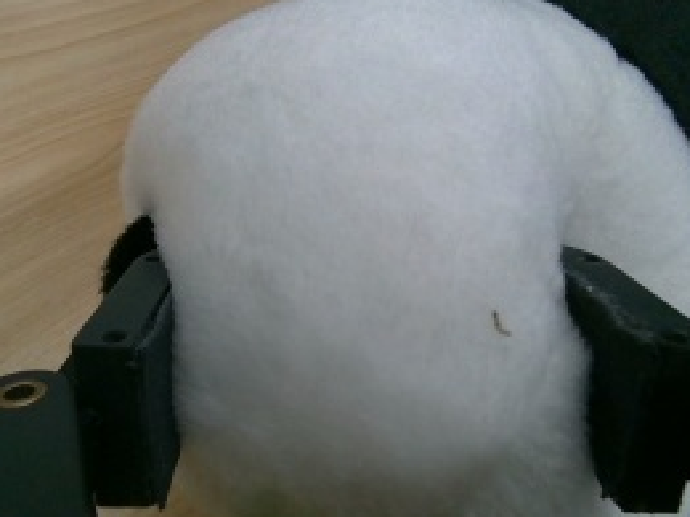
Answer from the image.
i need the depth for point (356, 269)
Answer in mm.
73 millimetres
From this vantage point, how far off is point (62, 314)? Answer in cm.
15.3 centimetres
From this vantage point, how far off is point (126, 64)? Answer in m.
0.231 metres
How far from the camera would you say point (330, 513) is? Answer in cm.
7.9 centimetres
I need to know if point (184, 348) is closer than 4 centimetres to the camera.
no
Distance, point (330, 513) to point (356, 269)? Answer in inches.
1.4 inches
